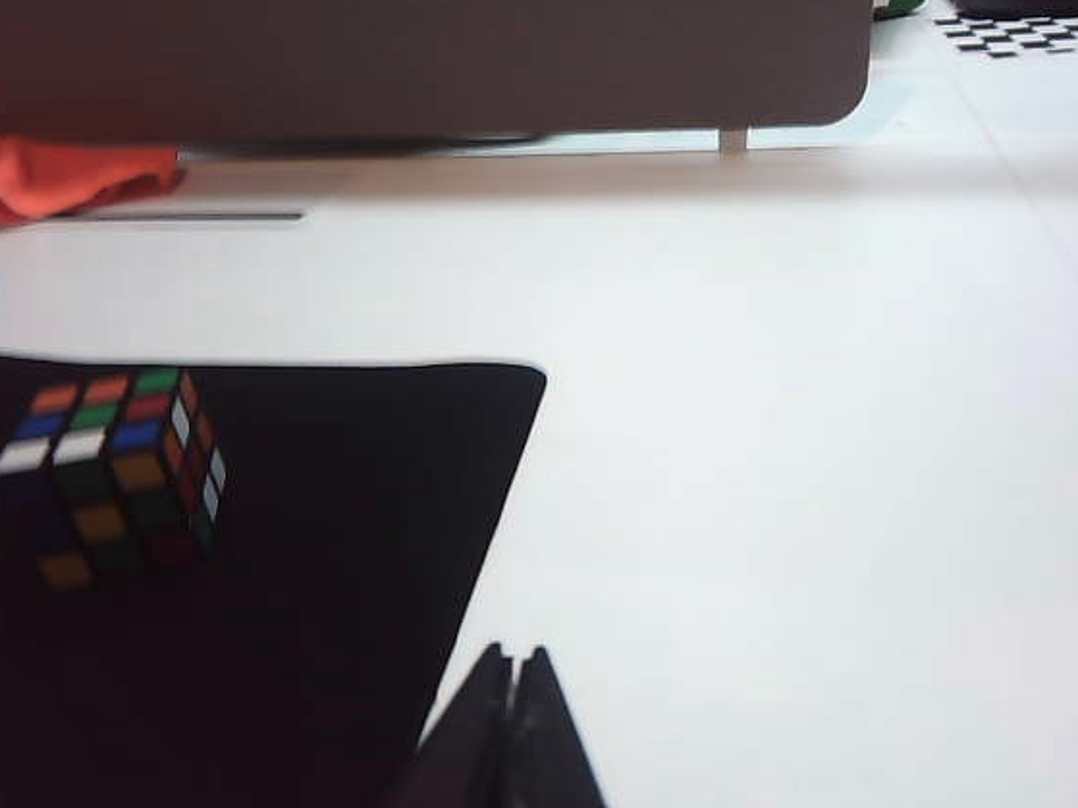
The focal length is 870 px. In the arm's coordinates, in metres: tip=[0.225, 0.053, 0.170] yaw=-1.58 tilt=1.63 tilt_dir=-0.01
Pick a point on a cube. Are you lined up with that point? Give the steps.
Cube: pixel (110, 471)
Spot straight below the gripper: below the picture
Gap right in the picture ≈ -0.176 m
Gap up in the picture ≈ 0.182 m
Picture right, in the arm's axes = (cos(yaw), sin(yaw)) = (cos(-1.58), sin(-1.58)) = (-0.009, -1.000)
Picture up, in the arm's axes = (-sin(yaw), cos(yaw)) = (1.000, -0.009)
Move = gap right * picture right + gap up * picture up = -0.176 * (-0.009, -1.000) + 0.182 * (1.000, -0.009) = (0.184, 0.174) m
Goal = tip + move = (0.225, 0.053) + (0.184, 0.174) = (0.409, 0.227) m
Length of the move = sqrt(0.184^2 + 0.174^2) = 0.253 m
Lined up (within 0.02 m)? 0.253 >= 0.02, so no
